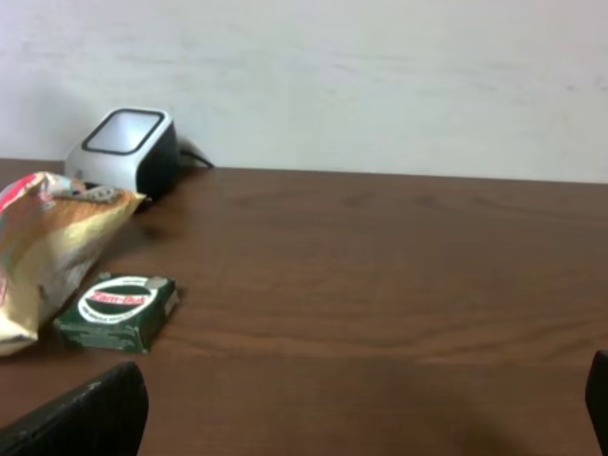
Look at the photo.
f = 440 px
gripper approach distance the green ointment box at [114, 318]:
187 millimetres
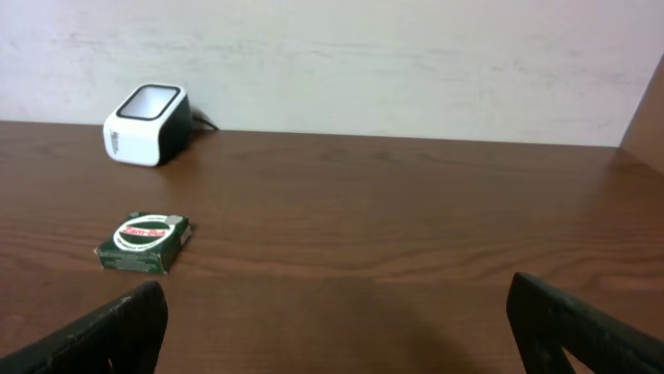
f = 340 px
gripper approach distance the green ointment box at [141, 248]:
186 millimetres
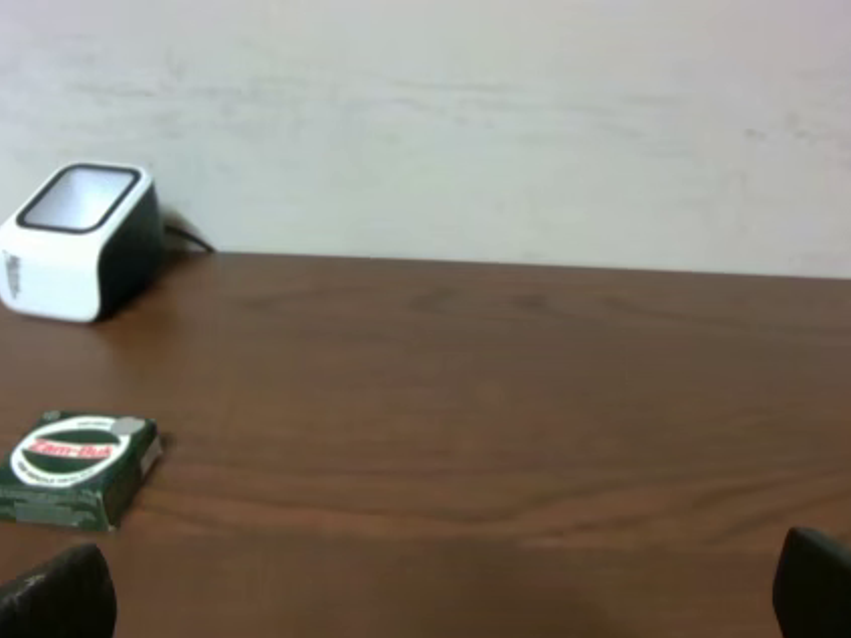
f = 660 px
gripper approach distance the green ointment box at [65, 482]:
186 millimetres
